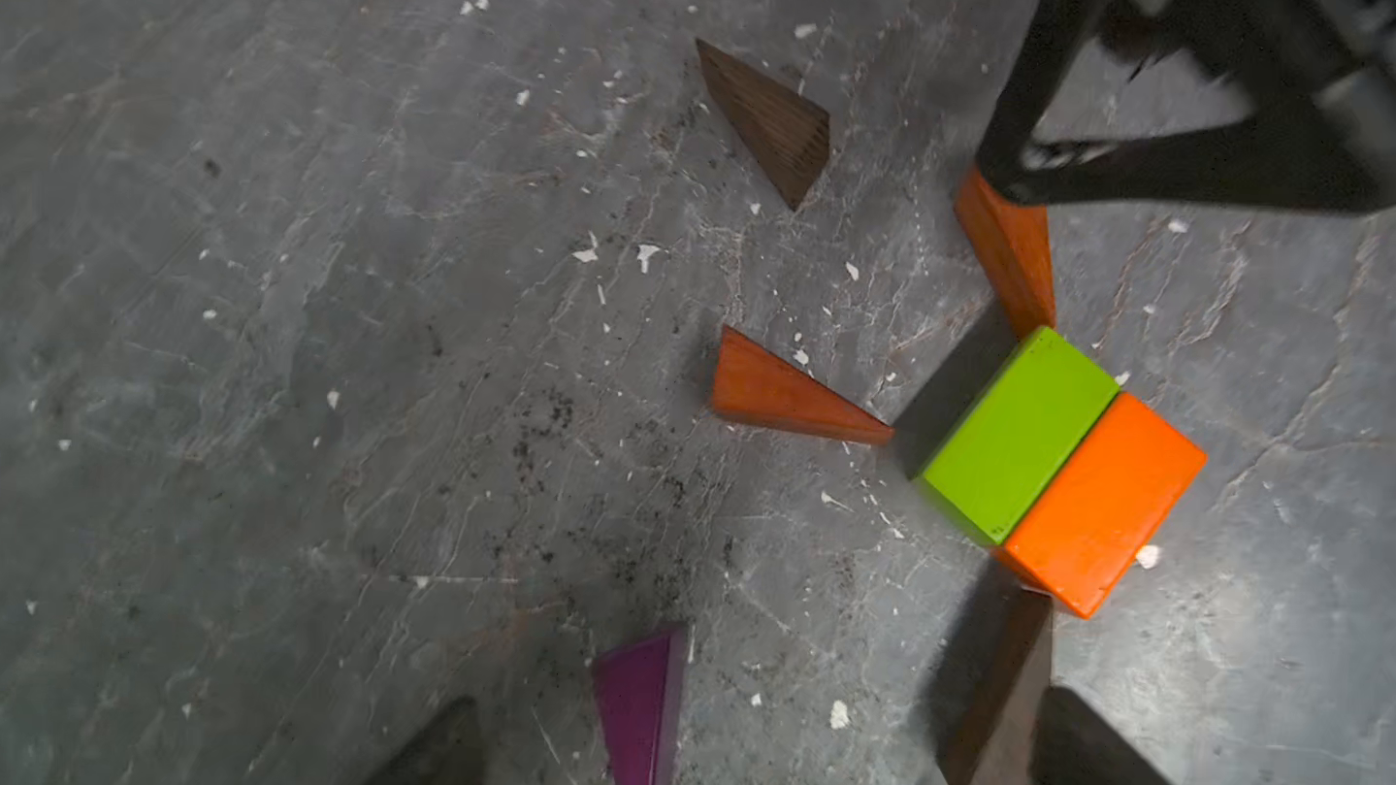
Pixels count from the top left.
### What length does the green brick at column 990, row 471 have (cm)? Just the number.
6.2

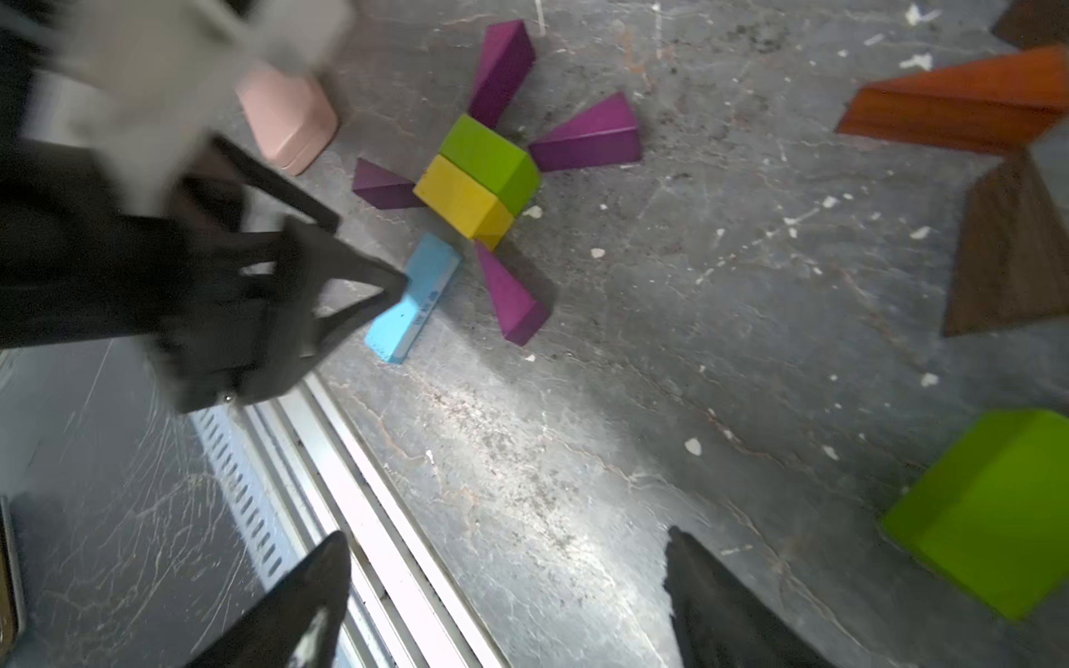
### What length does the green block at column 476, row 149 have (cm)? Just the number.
6.6

